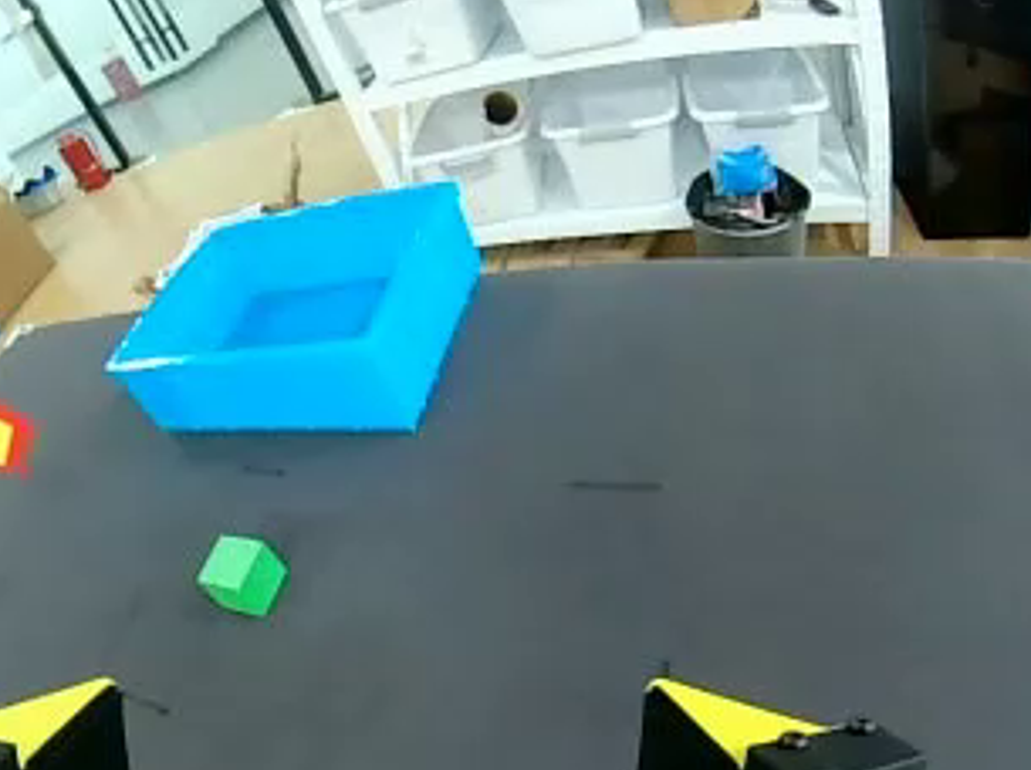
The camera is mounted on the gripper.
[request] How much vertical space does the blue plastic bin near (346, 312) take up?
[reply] 7.2 centimeters
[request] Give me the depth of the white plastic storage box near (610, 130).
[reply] 134.5 centimeters
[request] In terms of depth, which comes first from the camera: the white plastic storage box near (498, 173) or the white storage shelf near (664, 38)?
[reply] the white storage shelf
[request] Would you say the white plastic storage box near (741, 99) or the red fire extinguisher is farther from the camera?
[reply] the red fire extinguisher
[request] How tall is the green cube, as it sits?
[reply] 2.7 centimeters
